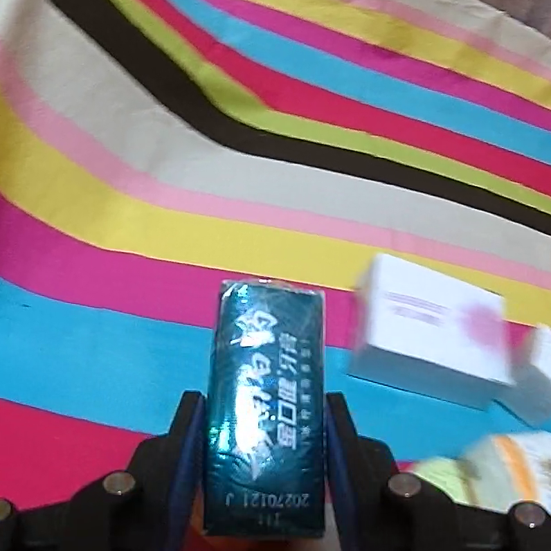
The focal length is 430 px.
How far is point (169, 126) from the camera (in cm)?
28.8
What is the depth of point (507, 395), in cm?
21.5
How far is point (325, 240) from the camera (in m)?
0.277
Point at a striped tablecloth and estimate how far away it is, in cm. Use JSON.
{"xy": [190, 194], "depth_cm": 27.6}
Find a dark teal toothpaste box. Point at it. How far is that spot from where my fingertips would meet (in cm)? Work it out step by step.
Where the fingertips would meet: at (262, 410), depth ≈ 13.1 cm
Dark teal toothpaste box: at (269, 346), depth ≈ 10.9 cm
Ahead = object depth − fingertip depth = 10.9 − 13.1 = -2.2 cm
Right of the fingertips ≈ 0.2 cm
Down from the fingertips ≈ -2.3 cm
Straight-line distance = √(ahead² + right² + down²) = √((-2.2)² + 0.2² + (-2.3)²) = 3.2 cm
